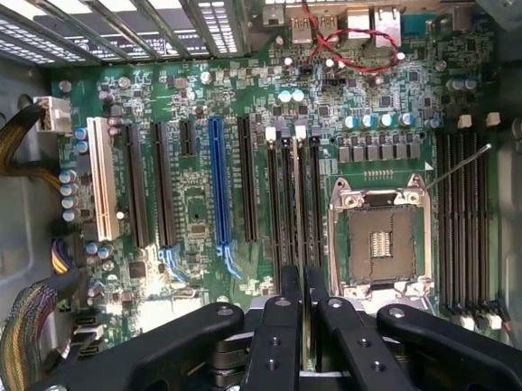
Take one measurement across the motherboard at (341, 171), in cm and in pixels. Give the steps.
Physical size ≈ 31.7 cm
Edge pixels: (63, 199), (495, 157)
Apparent size = √((495 − 63)² + (199 − 157)²) = 434 px
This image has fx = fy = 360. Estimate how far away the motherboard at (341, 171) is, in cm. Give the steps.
Depth = focal length × physical size / apparent size = 360 × 31.7 / 434 = 26.3 cm
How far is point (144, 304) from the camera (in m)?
0.265
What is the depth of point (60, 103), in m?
0.243
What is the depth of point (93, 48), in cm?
21.9
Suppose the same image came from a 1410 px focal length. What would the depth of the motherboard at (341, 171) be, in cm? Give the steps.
Depth = focal length × physical size / apparent size = 1410 × 31.7 / 434 = 103.0 cm
